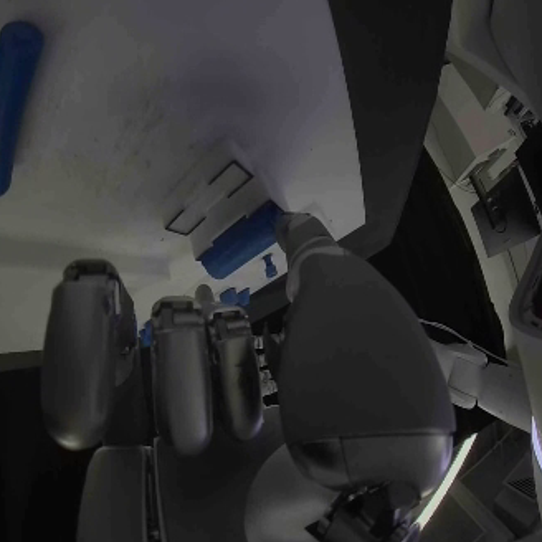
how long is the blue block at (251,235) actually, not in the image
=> around 6.2 cm
